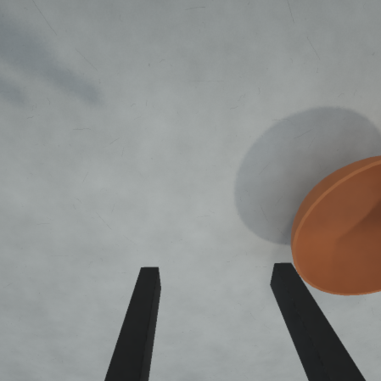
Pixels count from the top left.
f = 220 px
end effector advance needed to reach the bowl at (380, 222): 12 centimeters
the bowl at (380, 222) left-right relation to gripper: Right
